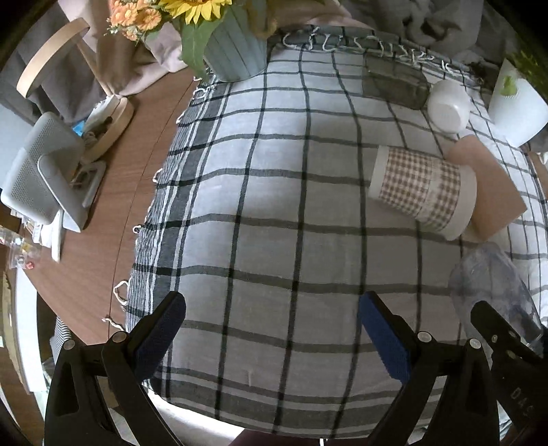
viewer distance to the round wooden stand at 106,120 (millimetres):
292
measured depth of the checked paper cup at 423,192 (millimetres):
132
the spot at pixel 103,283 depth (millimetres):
220
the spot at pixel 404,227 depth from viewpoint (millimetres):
175
